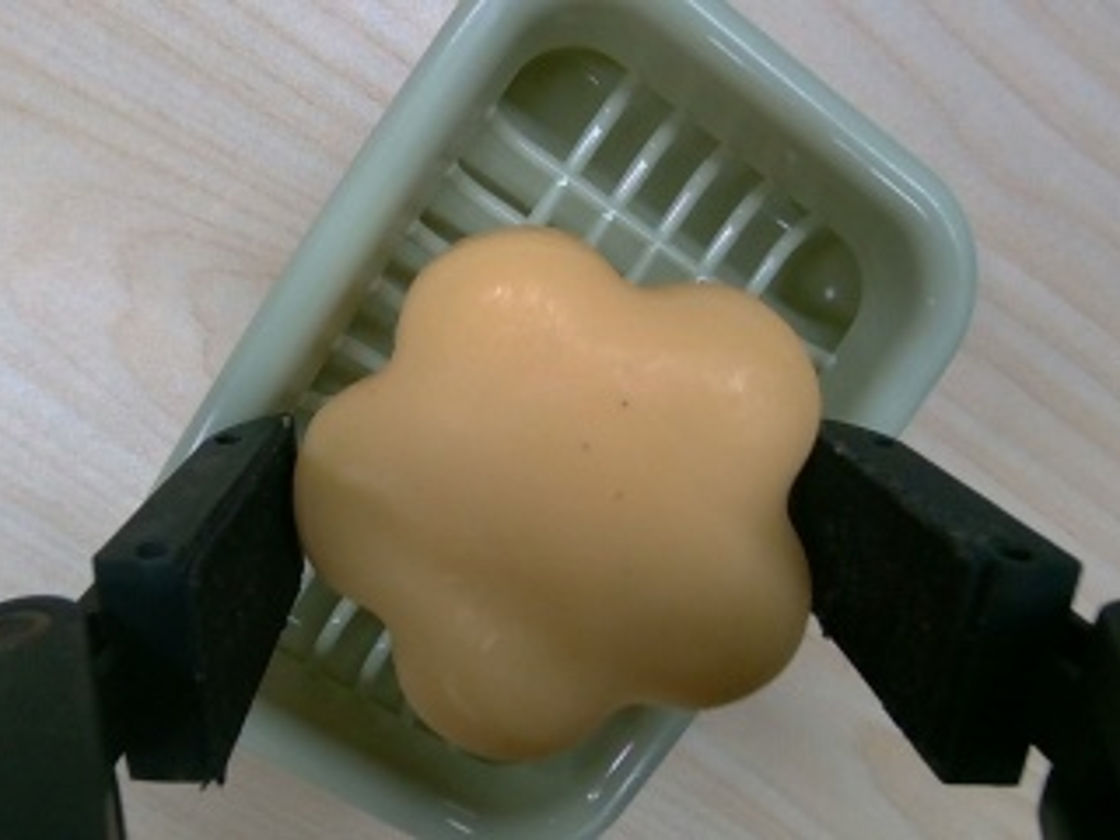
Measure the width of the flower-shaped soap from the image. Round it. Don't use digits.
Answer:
Five centimetres
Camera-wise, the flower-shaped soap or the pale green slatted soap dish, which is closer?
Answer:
The flower-shaped soap
